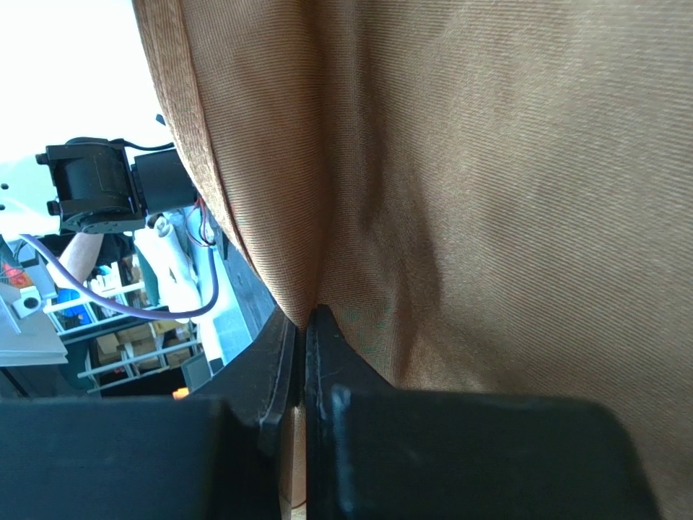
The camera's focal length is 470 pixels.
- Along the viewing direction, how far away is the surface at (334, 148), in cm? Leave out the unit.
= 13.2
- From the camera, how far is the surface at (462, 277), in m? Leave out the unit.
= 0.121
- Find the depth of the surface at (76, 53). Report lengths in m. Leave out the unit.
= 0.598
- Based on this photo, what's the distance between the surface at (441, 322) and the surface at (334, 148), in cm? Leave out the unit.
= 5.9
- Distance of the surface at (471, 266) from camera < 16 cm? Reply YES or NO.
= YES
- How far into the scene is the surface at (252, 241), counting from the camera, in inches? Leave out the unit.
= 4.6
